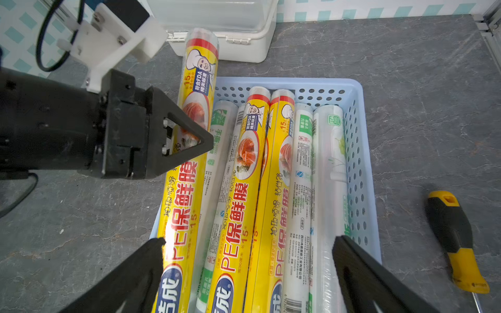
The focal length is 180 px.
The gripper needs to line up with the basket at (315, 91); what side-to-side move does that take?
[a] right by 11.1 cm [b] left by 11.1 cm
a
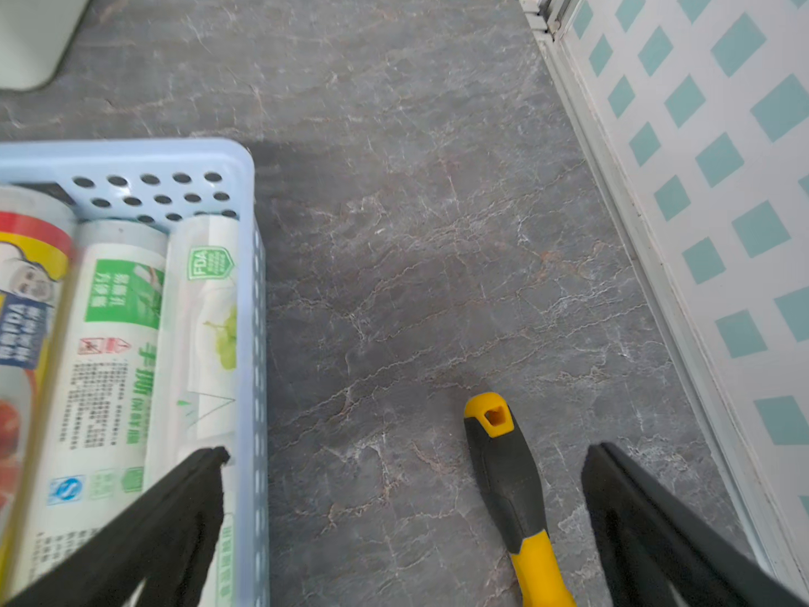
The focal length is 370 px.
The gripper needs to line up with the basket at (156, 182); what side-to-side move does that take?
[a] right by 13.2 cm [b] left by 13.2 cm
b
